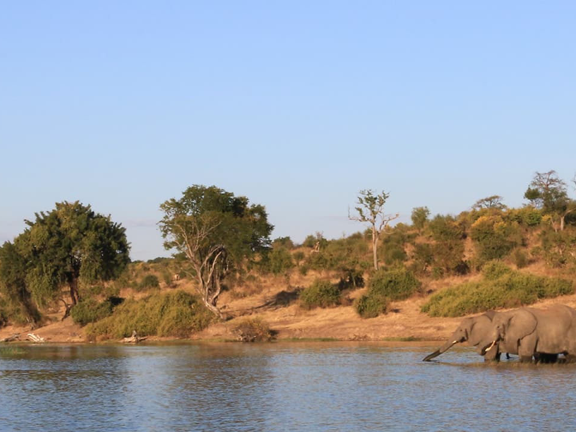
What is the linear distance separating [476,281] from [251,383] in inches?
1270

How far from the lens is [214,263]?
73316 mm

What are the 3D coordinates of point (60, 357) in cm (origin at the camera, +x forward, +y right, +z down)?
(5649, -1188, 739)

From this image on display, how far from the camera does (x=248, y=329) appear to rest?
6502cm

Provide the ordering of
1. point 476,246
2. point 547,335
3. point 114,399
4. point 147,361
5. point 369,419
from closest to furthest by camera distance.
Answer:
point 369,419 < point 114,399 < point 547,335 < point 147,361 < point 476,246

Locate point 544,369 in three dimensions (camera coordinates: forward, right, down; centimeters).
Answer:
(3851, 905, 542)

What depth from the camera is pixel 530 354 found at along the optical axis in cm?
4145

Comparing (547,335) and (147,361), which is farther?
(147,361)

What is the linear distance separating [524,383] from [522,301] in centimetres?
2648

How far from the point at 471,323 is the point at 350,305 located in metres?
26.0

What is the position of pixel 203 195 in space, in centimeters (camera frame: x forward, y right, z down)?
(7932, -619, -151)

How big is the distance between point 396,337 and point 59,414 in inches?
1298

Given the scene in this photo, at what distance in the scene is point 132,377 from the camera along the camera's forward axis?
136 feet

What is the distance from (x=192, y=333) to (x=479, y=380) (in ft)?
122

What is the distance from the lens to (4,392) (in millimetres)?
35864

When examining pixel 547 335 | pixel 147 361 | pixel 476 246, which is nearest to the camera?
pixel 547 335

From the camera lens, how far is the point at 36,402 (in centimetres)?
3215

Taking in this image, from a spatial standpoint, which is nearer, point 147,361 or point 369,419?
point 369,419

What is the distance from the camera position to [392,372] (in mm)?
38814

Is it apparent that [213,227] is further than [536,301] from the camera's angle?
Yes

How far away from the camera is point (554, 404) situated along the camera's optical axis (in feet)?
91.6

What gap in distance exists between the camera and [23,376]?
1689 inches

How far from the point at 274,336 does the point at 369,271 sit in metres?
13.1
